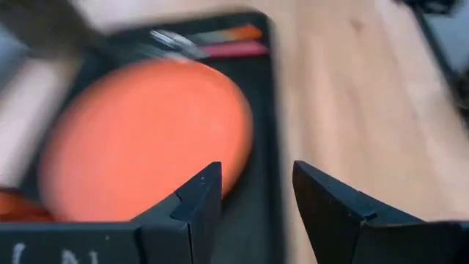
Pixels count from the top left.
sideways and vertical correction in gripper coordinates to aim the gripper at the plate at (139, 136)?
left: 0.141 metres and down: 0.055 metres

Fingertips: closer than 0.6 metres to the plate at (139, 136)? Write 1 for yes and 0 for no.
1

